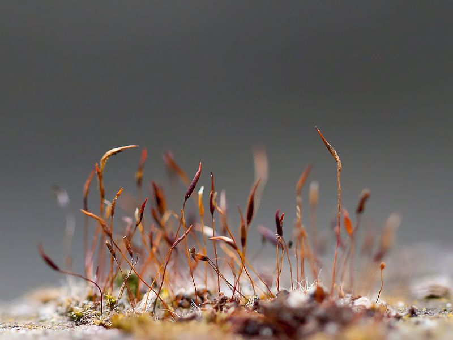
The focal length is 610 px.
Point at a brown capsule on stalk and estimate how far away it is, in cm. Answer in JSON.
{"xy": [251, 202], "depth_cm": 4.4}
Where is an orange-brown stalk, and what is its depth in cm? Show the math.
Location: (338, 172)
Opposite edges: (315, 126), (332, 294)
Span in the image = √((332 - 315)² + (294 - 126)²) = 169 px
True span ≈ 1.2 cm
Depth = focal length · true span / span in the image = 610 · 1.2 / 169 = 4.3 cm
